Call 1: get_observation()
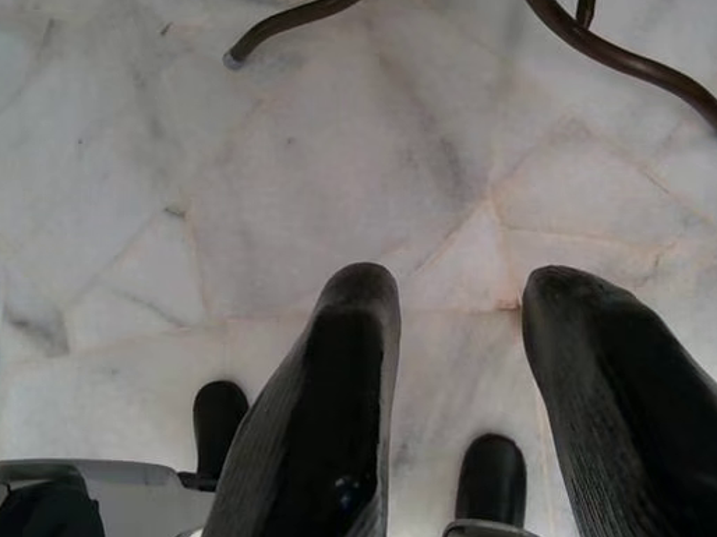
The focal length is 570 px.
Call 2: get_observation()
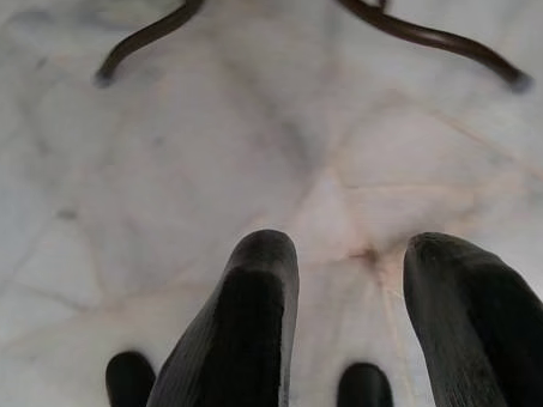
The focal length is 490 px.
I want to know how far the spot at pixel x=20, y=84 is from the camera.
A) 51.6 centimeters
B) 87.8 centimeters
B) 87.8 centimeters
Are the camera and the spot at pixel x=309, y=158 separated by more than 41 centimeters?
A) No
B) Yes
B) Yes
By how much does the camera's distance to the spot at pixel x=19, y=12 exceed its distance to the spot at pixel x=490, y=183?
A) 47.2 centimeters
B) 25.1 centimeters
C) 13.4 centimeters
B) 25.1 centimeters
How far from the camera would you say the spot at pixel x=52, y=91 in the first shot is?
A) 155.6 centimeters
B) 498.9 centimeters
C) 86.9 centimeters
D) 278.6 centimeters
C) 86.9 centimeters
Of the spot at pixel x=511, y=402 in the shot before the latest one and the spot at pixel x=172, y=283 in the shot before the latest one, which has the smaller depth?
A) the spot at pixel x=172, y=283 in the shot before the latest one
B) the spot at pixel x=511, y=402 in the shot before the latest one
B) the spot at pixel x=511, y=402 in the shot before the latest one
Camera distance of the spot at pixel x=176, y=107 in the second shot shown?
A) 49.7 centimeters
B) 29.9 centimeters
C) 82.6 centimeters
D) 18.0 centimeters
C) 82.6 centimeters
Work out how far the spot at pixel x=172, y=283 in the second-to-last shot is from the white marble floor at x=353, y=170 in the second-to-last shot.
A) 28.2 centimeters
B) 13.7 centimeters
A) 28.2 centimeters
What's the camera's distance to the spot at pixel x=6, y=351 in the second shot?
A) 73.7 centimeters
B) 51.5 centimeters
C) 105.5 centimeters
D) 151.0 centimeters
A) 73.7 centimeters
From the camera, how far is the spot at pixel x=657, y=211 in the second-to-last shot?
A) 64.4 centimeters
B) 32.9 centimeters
A) 64.4 centimeters
